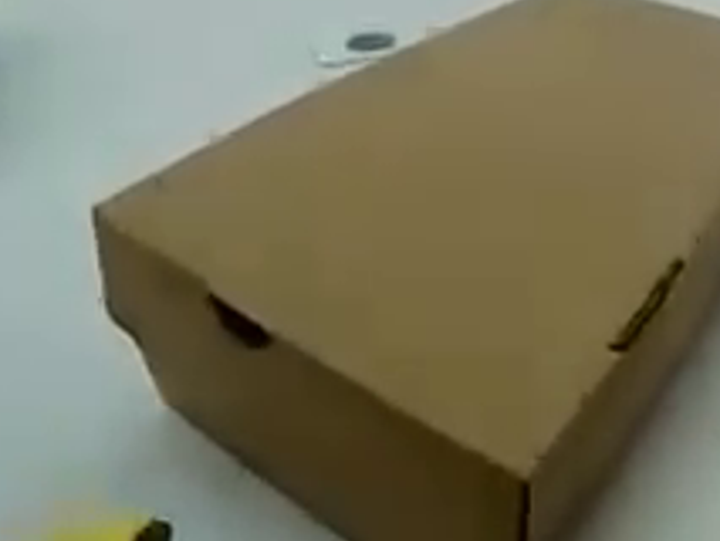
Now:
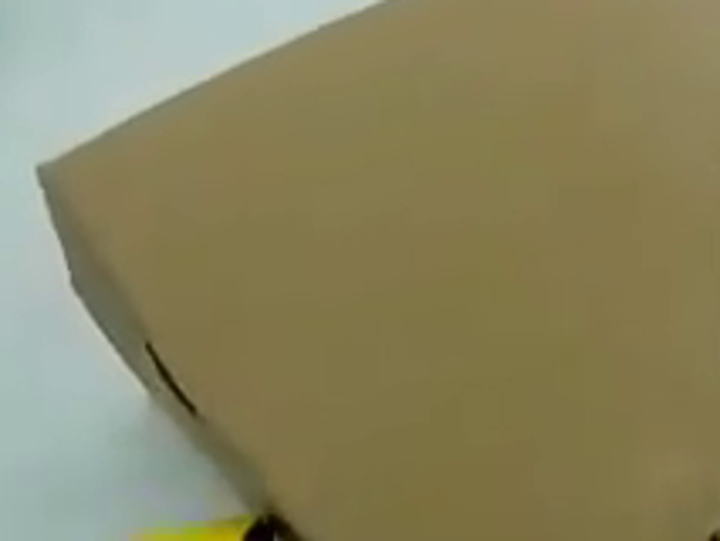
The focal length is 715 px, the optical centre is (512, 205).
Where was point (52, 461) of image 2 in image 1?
out of view
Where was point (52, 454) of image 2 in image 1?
out of view
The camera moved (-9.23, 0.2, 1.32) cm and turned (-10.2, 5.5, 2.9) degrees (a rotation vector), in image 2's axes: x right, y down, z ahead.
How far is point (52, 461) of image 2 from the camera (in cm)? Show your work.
Same point in image 1: out of view, so can't triangulate
Estimated depth ≈ 17.7 cm
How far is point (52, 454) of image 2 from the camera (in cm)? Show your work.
Same point in image 1: out of view, so can't triangulate
Estimated depth ≈ 17.9 cm
